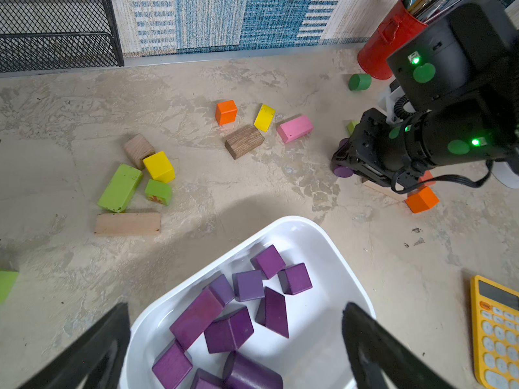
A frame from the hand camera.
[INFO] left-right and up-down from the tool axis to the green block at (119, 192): 15.2 centimetres left, 4.2 centimetres down
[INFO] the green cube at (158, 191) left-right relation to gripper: Left
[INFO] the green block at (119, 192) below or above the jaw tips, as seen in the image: Above
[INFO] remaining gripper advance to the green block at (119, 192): 18.6 centimetres
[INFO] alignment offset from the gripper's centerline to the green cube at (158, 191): 10.1 centimetres left, 3.9 centimetres down
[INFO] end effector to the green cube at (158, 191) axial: 18.4 centimetres
